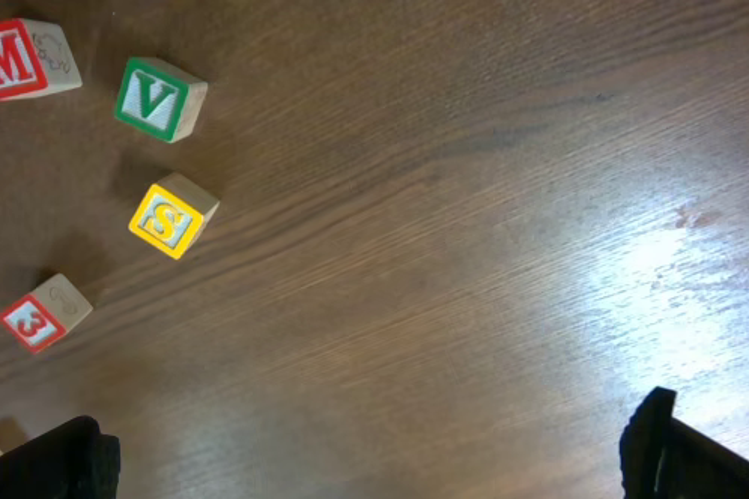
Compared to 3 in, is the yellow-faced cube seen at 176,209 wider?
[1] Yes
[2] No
[2]
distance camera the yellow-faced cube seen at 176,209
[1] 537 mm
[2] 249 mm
[2]
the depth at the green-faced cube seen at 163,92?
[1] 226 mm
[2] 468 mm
[1]
